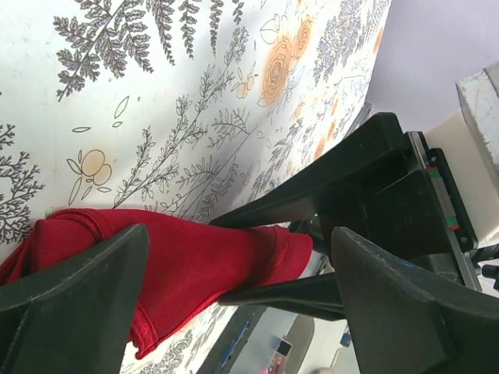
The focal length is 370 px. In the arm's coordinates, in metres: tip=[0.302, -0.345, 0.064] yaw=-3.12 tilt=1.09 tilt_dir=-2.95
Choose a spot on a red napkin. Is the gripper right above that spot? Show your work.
Red napkin: at (199, 261)
Spot straight below the gripper: (149, 196)
Error right in the image: about 0.000 m
Error up in the image: about -0.032 m
Image right, in the arm's axes = (cos(yaw), sin(yaw)) = (cos(-3.12), sin(-3.12)) = (-1.000, -0.022)
Image up, in the arm's axes = (-sin(yaw), cos(yaw)) = (0.022, -1.000)
Move = error right * image right + error up * image up = 0.000 * (-1.000, -0.022) + (-0.032) * (0.022, -1.000) = (-0.001, 0.032) m
Target = tip + move = (0.302, -0.345) + (-0.001, 0.032) = (0.301, -0.313) m
Length of the move = sqrt((-0.001)^2 + 0.032^2) = 0.032 m
Lined up (within 0.02 m)? 0.032 >= 0.02, so no
